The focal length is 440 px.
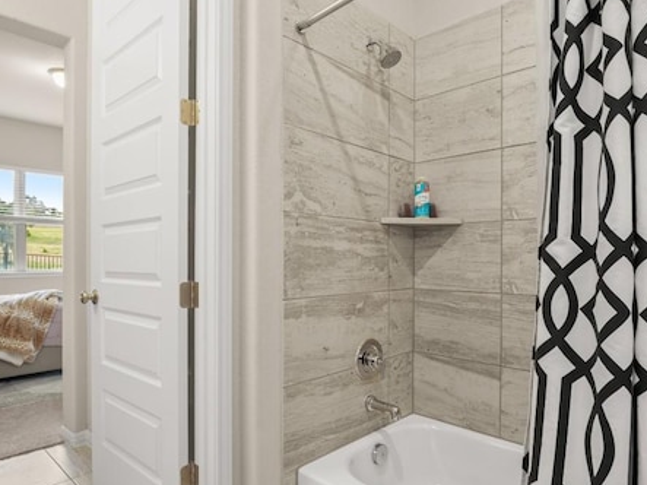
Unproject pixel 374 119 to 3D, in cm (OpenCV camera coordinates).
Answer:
(23, -54, 193)

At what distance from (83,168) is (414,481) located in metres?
2.39

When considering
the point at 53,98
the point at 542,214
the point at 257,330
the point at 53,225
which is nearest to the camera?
the point at 542,214

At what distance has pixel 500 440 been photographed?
177 cm

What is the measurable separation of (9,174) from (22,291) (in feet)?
5.00

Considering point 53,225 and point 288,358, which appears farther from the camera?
point 53,225

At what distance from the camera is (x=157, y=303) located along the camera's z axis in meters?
1.64

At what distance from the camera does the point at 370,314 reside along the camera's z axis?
6.20 ft

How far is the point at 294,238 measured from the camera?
1.60 m

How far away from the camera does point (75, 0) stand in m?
2.63

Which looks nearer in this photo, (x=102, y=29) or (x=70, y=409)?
(x=102, y=29)

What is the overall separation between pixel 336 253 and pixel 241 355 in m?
0.53

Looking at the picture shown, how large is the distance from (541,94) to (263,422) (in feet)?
4.19

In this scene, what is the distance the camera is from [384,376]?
197cm

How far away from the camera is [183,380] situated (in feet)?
5.05

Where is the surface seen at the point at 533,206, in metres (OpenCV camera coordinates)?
(0.85, -0.14, 1.72)

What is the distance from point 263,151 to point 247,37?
39 cm

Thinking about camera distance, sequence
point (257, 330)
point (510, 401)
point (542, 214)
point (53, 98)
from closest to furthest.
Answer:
point (542, 214)
point (257, 330)
point (510, 401)
point (53, 98)

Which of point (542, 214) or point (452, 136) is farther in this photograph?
point (452, 136)

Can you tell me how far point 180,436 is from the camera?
1.53 meters

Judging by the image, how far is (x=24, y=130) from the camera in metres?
6.05

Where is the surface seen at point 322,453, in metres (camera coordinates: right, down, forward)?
(0.00, 0.80, 1.66)

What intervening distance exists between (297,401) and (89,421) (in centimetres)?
168
